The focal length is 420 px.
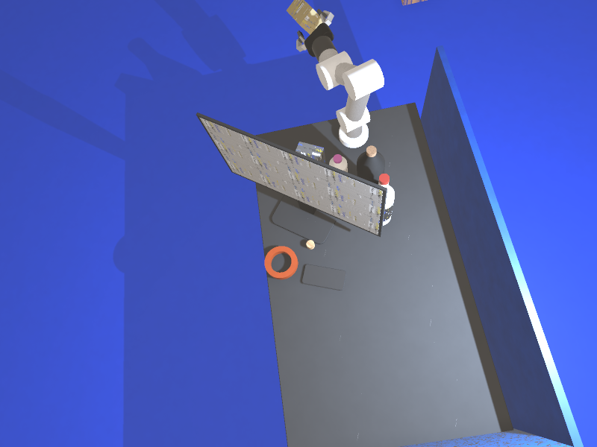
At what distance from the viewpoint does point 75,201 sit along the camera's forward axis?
2.596m

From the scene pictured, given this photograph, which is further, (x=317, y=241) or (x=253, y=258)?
(x=253, y=258)

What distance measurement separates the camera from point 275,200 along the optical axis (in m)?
1.581

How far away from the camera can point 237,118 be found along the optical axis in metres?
2.645

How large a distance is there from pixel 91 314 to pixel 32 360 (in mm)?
380

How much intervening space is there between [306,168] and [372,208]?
21.5 cm

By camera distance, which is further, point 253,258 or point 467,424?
point 253,258

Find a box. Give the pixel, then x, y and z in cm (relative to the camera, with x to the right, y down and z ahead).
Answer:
(304,16), at (2.1, -70.0, 142.9)

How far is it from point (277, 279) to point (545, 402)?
0.845 metres

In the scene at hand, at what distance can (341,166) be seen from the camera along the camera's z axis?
1477mm

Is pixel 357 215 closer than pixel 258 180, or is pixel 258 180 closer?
pixel 357 215

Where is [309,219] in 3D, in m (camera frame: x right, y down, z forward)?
(0.039, -0.015, 1.526)

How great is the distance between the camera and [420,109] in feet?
8.159

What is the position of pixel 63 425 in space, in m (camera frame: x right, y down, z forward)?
(-1.183, 1.021, 2.138)

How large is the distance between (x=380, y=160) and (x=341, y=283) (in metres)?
0.432

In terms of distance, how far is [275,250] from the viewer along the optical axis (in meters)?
1.487

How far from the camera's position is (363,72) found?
1192 millimetres

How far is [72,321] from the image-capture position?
232.6cm

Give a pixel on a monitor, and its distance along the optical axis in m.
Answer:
(300, 184), 1.282 m
